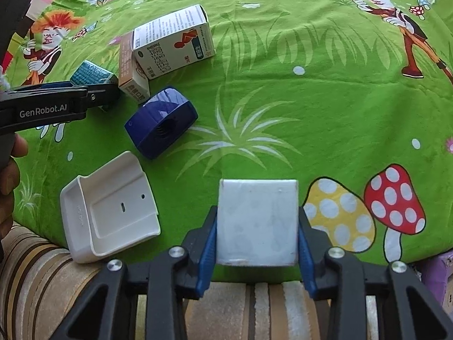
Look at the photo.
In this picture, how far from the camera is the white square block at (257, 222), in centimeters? Somewhere near 10.0 centimeters.
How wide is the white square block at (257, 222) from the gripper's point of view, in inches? I'd estimate 1.5 inches.
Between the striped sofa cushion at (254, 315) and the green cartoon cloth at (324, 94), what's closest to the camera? That's the striped sofa cushion.
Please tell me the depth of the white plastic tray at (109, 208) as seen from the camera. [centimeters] Maybe 13.4 centimeters.
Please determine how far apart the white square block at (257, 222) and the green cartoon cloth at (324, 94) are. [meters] Roughly 0.117 meters.
